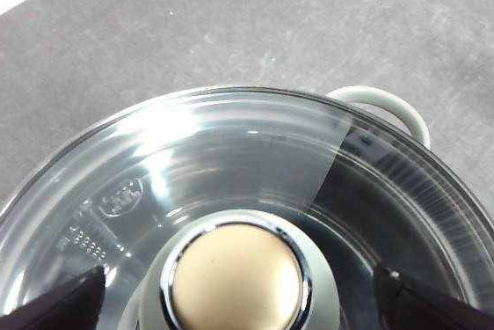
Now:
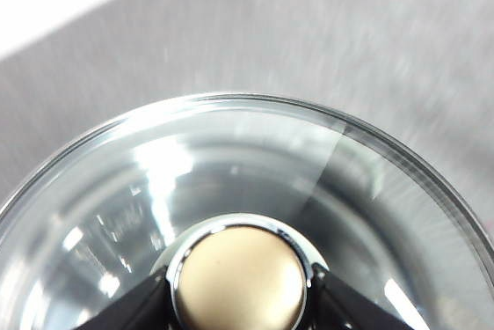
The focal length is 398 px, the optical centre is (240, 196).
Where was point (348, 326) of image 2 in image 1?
on the gripper
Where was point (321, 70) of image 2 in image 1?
[346, 25]
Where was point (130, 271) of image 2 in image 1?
[130, 259]
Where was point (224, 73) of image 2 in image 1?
[236, 31]
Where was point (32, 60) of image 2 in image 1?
[25, 24]
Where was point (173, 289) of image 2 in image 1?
moved
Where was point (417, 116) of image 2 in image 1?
[458, 74]
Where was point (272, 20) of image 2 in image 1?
out of view
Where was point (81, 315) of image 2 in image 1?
hidden
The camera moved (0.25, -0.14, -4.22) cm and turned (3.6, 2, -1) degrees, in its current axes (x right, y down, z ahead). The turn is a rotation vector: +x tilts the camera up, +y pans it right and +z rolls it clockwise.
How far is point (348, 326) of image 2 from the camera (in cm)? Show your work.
Same point in image 1: it moves with the camera, so can't triangulate
Depth ~ 9.2 cm
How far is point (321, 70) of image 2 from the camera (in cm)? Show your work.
Same point in image 1: (346, 25)
Lens distortion: small
Without the rotation = (346, 25) rotated by (-3.6, -2, 1) degrees = (332, 57)
Parallax in y = 57 - 70 = -13 px
Pixels from centre = 57 - 196 = -139 px
Depth = (focal length * move down - pixels from centre * move ahead) / parallax = (398 * (-0.14) - (-139) * (-4.22)) / (-13) = (-55.72 - 586.58) / (-13) = -642.3 / (-13) = 49.4 cm
